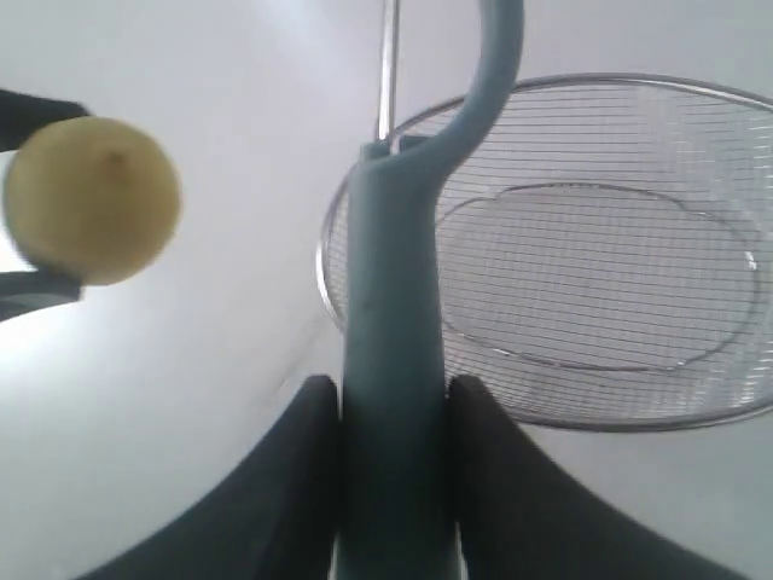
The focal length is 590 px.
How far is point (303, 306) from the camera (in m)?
0.47
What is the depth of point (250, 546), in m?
0.06
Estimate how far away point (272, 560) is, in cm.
6.1
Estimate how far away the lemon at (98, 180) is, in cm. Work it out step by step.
True span ~ 5.6 cm
Edge pixels: (61, 271), (123, 122)
Span in pixels = sqrt((123 - 61)**2 + (271 - 122)**2) = 161 px
Distance = focal length * true span / span in pixels = 590 * 5.6 / 161 = 20.5 cm
